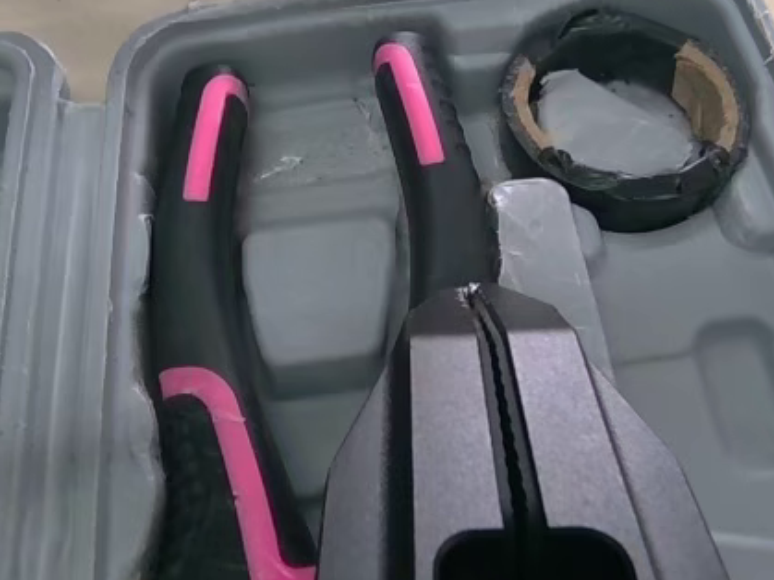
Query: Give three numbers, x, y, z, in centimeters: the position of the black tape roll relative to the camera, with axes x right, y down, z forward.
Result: [4.1, -3.7, 13.9]
